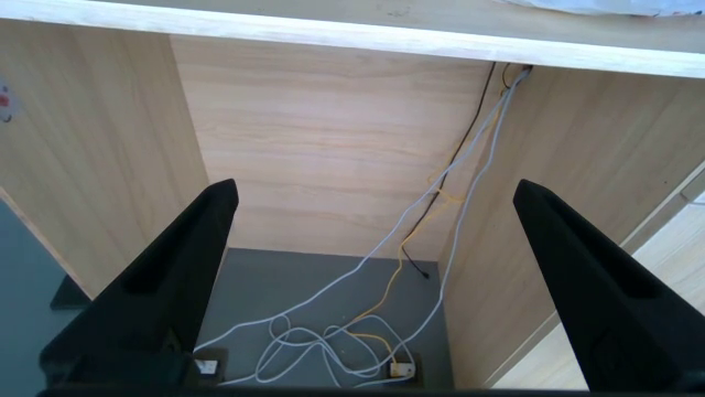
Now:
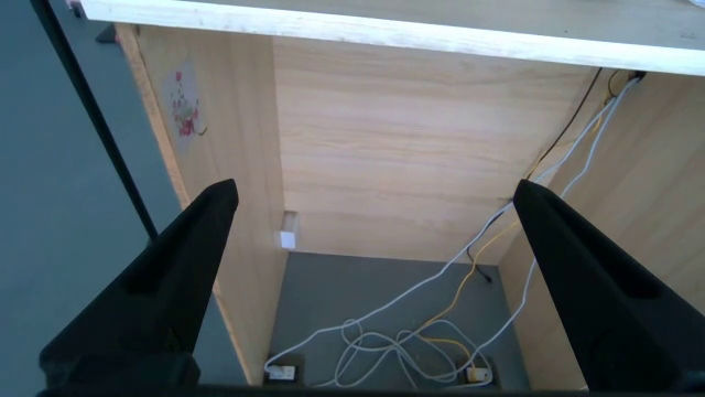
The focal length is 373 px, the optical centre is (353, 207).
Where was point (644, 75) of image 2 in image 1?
[532, 68]
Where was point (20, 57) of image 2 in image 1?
out of view
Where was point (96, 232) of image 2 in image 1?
hidden
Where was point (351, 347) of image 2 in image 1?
[276, 342]
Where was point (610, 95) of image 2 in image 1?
[505, 86]
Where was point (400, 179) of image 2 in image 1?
[321, 173]
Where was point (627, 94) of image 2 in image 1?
[518, 85]
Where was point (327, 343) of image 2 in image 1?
[253, 336]
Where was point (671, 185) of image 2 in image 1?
[546, 175]
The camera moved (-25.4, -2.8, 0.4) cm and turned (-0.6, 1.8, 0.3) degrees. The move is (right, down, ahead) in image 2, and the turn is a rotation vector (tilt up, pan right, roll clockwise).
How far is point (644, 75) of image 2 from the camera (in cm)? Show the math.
Same point in image 1: (532, 68)
Lens distortion: small
Without the rotation = (532, 68) rotated by (0.6, -1.8, -0.3) degrees = (518, 65)
Shift in x = 518 - 644 = -126 px
Pixels from centre = 518 - 353 = 165 px
Depth = (focal length × move right - pixels from centre × move ahead) / shift = (373 × (-25.4) - 165 × 0.4) / (-126) = (-9474.2 - 66) / (-126) = -9540.2 / (-126) = 75.7 cm
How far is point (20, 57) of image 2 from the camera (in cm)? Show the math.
Same point in image 1: out of view, so can't triangulate
Depth by eye ≈ 181.7 cm
